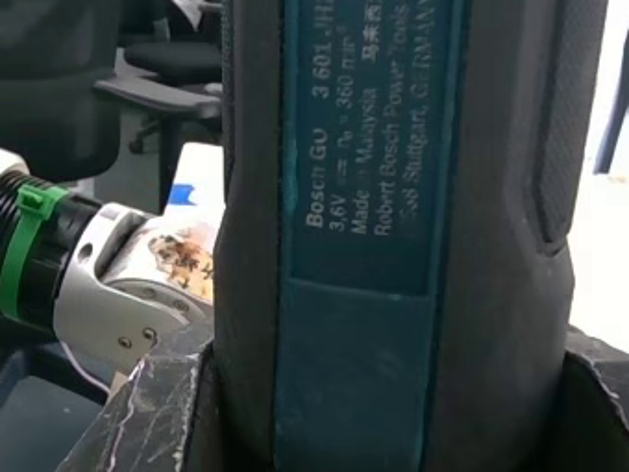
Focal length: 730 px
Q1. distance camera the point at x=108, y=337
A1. 269mm.

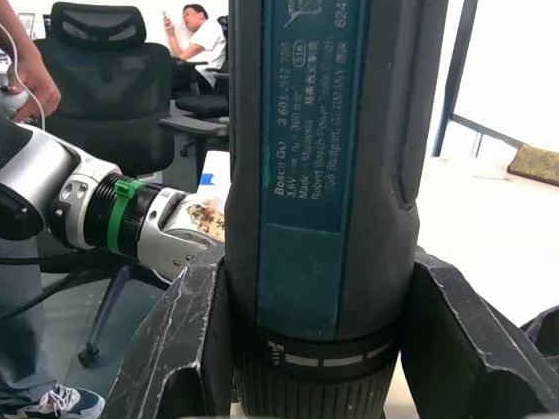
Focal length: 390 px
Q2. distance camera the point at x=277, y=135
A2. 62mm.

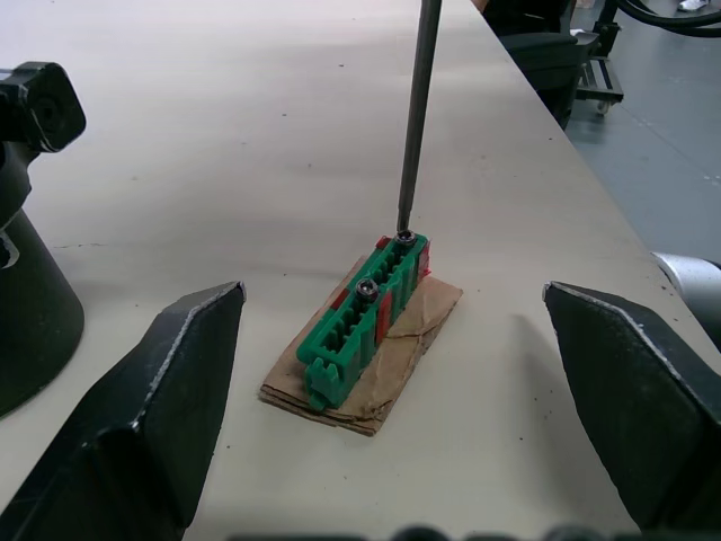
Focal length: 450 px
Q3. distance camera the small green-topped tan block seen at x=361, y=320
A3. 95mm.

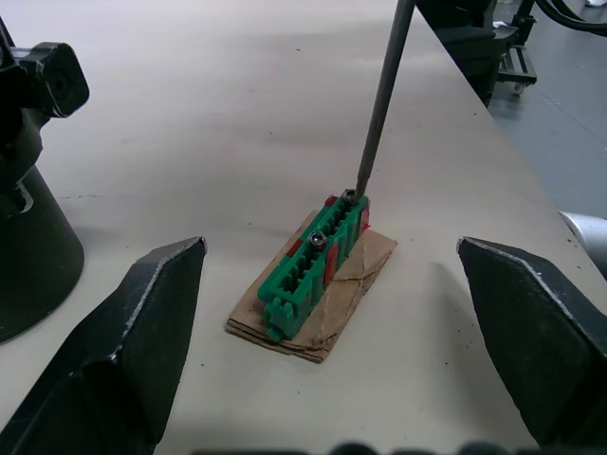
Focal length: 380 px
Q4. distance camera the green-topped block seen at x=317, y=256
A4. 98mm.

